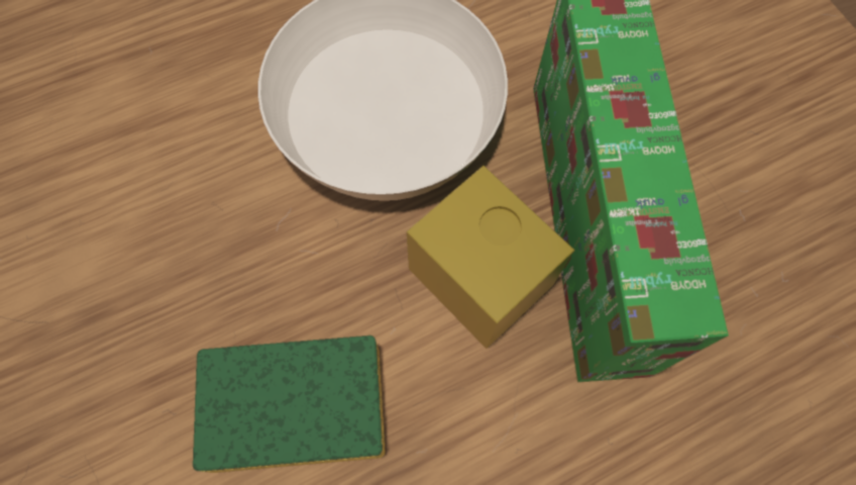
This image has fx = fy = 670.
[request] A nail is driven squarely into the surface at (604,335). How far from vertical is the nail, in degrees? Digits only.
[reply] 90
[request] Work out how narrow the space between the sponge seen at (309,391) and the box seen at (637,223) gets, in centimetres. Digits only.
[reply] 10.6
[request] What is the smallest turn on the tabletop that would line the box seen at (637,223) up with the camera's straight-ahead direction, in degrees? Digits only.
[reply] 5
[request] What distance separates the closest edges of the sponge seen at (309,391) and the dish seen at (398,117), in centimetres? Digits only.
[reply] 7.7
